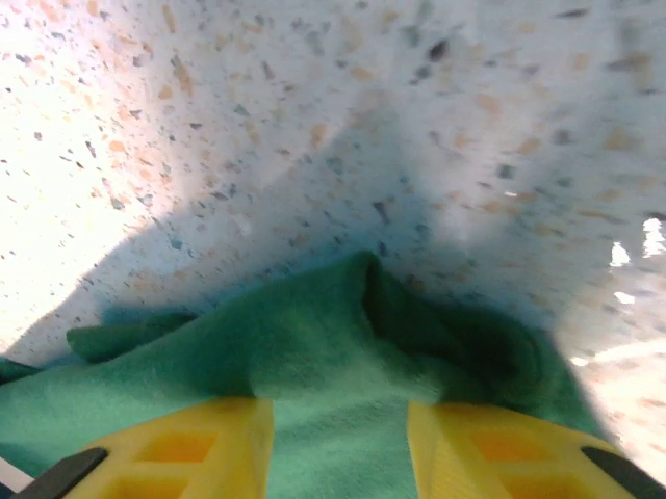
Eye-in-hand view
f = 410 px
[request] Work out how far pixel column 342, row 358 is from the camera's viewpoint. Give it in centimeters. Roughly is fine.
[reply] ~8 centimeters.
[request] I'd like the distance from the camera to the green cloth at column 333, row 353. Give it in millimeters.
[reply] ~82 millimeters.
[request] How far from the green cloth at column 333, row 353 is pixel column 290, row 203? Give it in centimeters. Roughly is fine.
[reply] ~3 centimeters.
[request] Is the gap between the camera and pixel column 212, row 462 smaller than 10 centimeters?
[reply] Yes.
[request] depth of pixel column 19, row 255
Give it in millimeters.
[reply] ~134 millimeters.
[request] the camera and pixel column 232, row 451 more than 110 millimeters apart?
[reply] No.
